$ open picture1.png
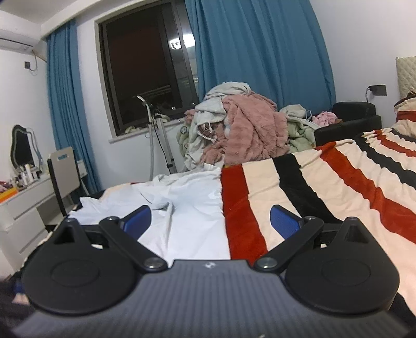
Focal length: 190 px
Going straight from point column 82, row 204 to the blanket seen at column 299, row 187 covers 766 millimeters.
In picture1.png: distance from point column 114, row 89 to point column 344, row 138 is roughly 2114 millimeters
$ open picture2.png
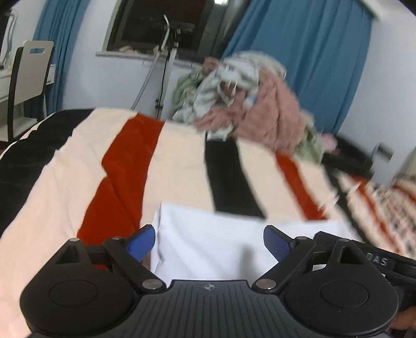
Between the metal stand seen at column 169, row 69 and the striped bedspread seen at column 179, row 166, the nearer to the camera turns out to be the striped bedspread.
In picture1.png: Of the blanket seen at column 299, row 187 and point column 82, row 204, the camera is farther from point column 82, row 204.
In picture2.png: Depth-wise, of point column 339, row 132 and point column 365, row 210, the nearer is point column 365, row 210.
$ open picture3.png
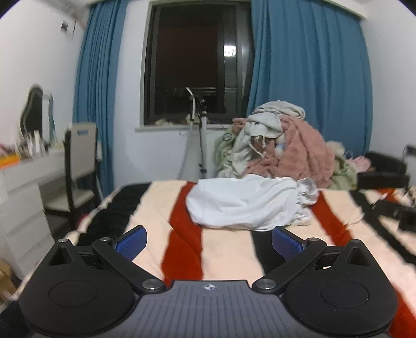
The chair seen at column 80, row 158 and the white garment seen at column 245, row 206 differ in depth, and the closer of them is the white garment.
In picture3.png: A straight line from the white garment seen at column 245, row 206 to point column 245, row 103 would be 1448 millimeters long.
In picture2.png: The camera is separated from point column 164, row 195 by 258 millimeters.
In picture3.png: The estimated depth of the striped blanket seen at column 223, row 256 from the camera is 320 millimeters.
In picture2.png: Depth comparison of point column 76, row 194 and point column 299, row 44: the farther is point column 299, row 44.
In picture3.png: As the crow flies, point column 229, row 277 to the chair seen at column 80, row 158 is 1193 millimeters.
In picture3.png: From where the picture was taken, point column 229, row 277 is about 268 millimeters away.
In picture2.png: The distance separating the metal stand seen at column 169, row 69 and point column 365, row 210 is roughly 1207 millimeters.
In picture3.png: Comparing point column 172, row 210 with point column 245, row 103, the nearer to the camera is point column 172, row 210.
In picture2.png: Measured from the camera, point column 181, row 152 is 367 millimeters away.
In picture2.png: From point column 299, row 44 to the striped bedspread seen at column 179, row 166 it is 1644 millimeters.
